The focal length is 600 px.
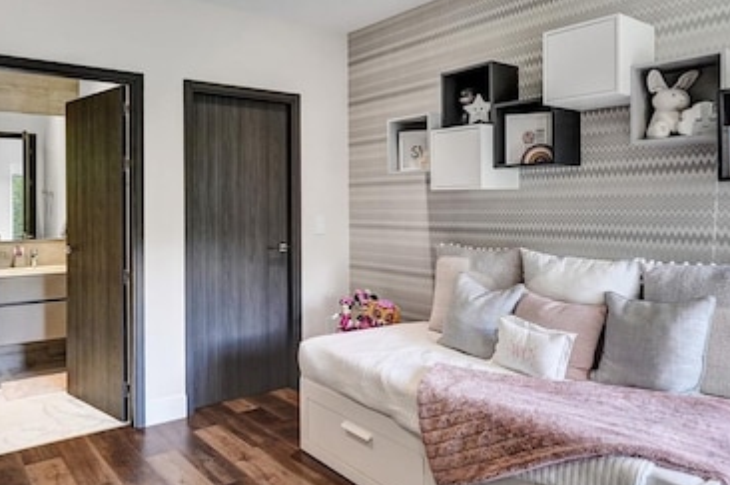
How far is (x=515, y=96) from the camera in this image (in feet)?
11.4

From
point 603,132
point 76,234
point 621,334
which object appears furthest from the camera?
point 76,234

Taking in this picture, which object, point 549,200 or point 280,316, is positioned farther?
point 280,316

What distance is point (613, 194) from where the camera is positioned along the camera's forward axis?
3.10 metres

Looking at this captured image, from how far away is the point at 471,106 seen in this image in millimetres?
3473

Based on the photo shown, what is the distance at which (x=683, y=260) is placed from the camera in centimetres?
288

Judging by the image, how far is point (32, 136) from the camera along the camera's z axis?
448 centimetres

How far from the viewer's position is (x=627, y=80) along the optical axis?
281cm

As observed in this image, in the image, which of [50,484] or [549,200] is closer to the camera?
[50,484]

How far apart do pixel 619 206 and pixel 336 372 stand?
157 centimetres

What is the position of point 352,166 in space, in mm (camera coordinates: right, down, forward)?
(-113, -579, 4526)

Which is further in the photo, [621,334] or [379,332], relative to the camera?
[379,332]

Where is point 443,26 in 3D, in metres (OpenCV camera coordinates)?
(0.49, -1.37, 3.81)

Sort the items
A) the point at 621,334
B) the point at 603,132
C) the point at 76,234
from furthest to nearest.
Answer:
the point at 76,234 > the point at 603,132 > the point at 621,334

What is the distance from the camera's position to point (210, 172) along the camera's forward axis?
3803 millimetres

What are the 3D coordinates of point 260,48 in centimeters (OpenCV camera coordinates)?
(-72, -132, 394)

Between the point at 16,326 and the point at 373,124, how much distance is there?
9.94 feet

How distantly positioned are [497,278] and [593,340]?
69cm

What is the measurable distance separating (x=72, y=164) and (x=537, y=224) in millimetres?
2962

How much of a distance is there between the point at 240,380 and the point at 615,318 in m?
2.41

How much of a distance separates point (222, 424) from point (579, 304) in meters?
2.11

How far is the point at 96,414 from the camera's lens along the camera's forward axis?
366 centimetres

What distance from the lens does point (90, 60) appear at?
315 centimetres
